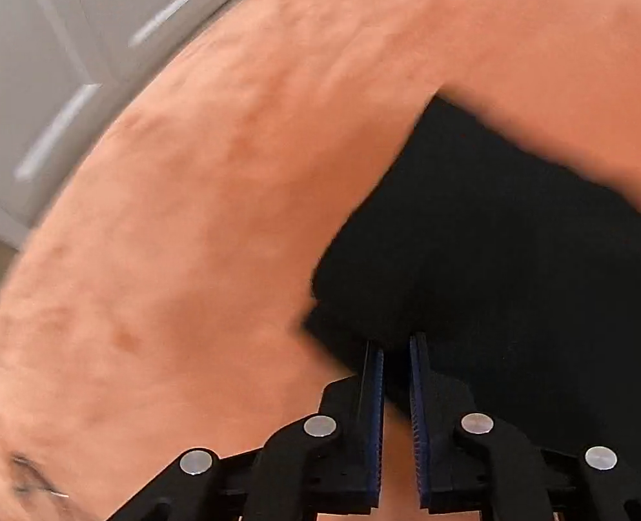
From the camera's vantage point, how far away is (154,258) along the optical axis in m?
0.213

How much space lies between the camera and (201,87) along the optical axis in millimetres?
254

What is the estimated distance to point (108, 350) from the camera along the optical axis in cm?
19.6

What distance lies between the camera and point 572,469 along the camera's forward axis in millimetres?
59

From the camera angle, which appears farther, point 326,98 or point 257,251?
point 326,98

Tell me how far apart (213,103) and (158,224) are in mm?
90

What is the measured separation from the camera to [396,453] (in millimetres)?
176

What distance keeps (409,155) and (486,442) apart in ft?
0.599

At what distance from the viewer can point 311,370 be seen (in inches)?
7.54

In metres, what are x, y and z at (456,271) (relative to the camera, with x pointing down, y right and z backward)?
(0.005, 0.064, -0.183)

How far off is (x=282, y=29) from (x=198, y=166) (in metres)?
0.134

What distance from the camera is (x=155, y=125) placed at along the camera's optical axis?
0.803 feet

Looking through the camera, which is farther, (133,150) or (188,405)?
(133,150)

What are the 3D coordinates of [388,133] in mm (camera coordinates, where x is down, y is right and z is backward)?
(-79, 40, -237)

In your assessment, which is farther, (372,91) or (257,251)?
(372,91)

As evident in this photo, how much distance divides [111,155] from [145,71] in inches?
34.18

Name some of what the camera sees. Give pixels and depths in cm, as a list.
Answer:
- pants [555, 318]: 16.9 cm

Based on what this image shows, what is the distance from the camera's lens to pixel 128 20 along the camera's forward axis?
0.759 metres
